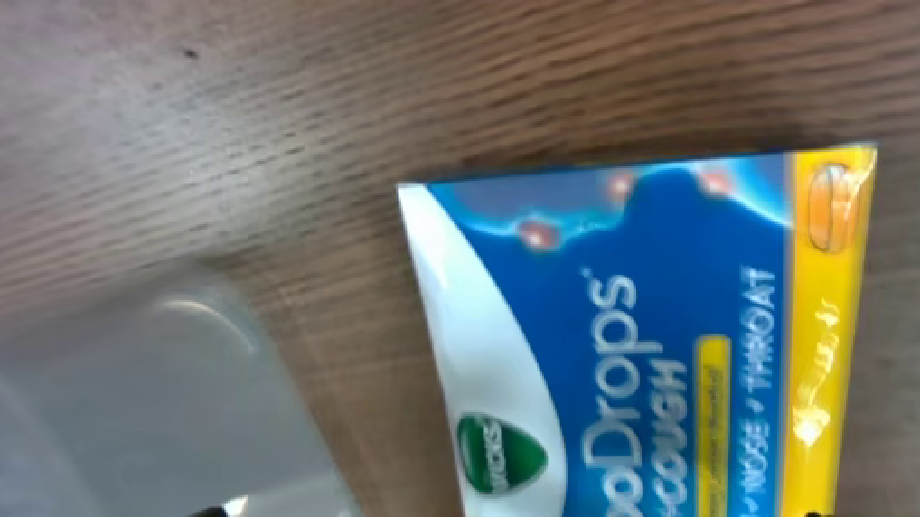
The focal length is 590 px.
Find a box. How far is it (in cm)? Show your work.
Pixel: (638, 288)
Opposite edges: (451, 427), (845, 393)
Size in the image = sqrt((845 - 451)^2 + (427 - 393)^2) = 395 px
True size: about 7.8 cm
Distance from the camera = focal length * true size / size in the image = 590 * 7.8 / 395 = 11.7 cm
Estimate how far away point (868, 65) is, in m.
0.116
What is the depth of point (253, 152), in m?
0.142
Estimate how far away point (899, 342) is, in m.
0.134
